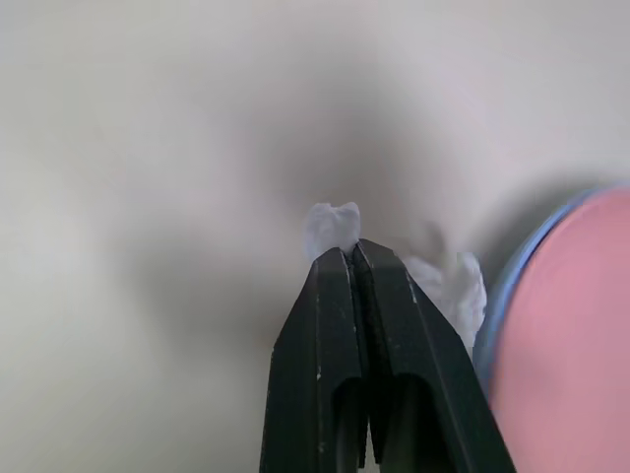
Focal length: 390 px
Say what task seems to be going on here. Picking up crumpled white scraps
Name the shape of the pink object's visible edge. Curved, like part of a circle
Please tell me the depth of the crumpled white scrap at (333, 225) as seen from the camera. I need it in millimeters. 107 mm
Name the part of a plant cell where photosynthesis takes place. Photosynthesis takes place in the chloroplasts.
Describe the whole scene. A dark two-fingered gripper reaches over a pale, plain surface, with a crumpled white piece at its tips and more white material just beside it. On the right, partly out of frame, is a rounded pink object with a blue rim. Soft shadows fall across the surface.
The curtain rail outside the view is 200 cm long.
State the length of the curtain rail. The curtain rail is 200 cm long.
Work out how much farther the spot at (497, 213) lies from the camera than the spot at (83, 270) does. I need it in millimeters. 56 mm
